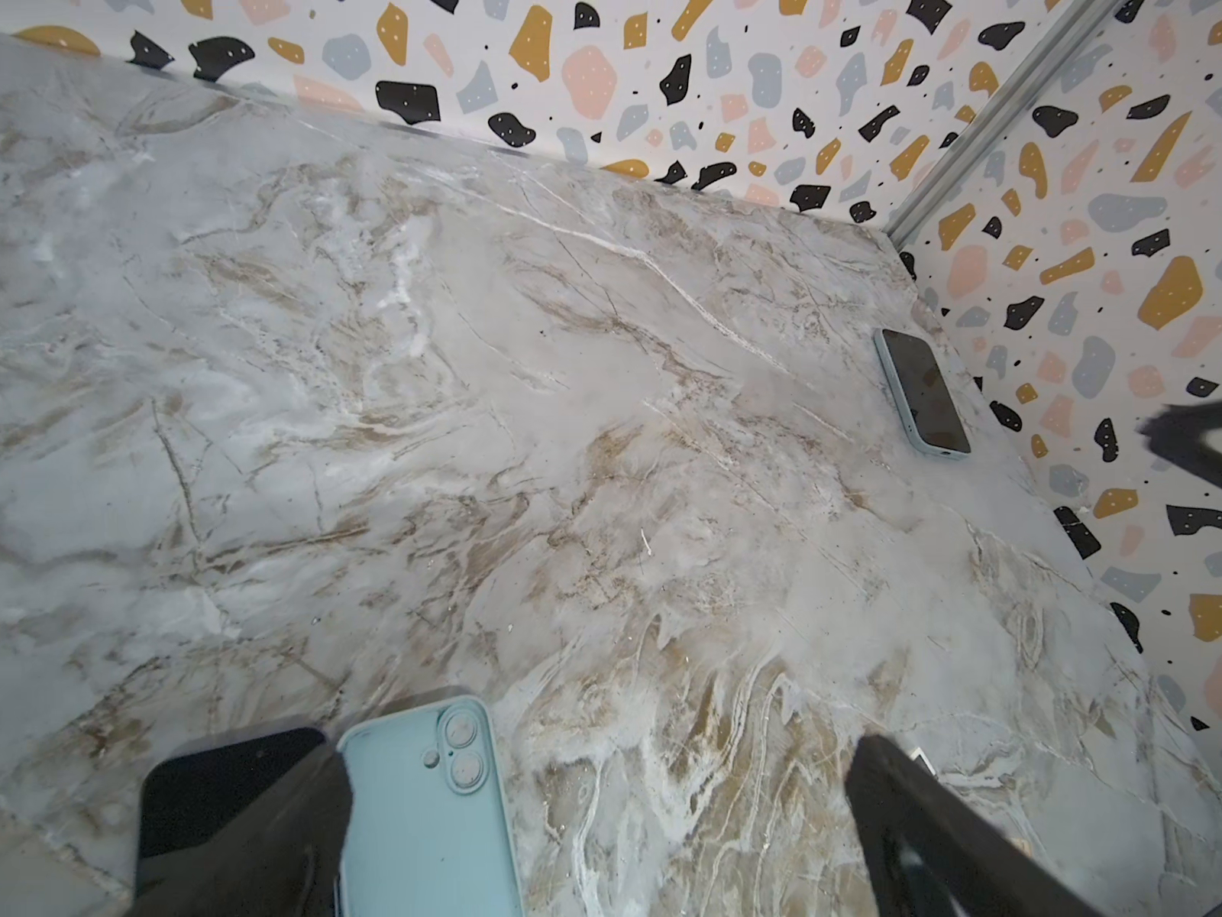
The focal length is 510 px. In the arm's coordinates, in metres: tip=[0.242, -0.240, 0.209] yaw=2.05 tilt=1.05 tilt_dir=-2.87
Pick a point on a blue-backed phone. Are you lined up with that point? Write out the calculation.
Blue-backed phone: pixel (430, 801)
Spot straight below the gripper: (452, 807)
Offset right in the picture ≈ -0.011 m
Offset up in the picture ≈ 0.002 m
Picture right, in the arm's axes = (cos(yaw), sin(yaw)) = (cos(2.05), sin(2.05)) = (-0.461, 0.887)
Picture up, in the arm's axes = (-sin(yaw), cos(yaw)) = (-0.887, -0.461)
Move = offset right × picture right + offset up × picture up = -0.011 × (-0.461, 0.887) + 0.002 × (-0.887, -0.461) = (0.003, -0.011) m
New position = tip + move = (0.242, -0.240) + (0.003, -0.011) = (0.245, -0.251) m
Length of the move = √(0.003² + (-0.011)²) = 0.011 m
Lined up (within 0.02 m)? 0.011 < 0.02, so yes
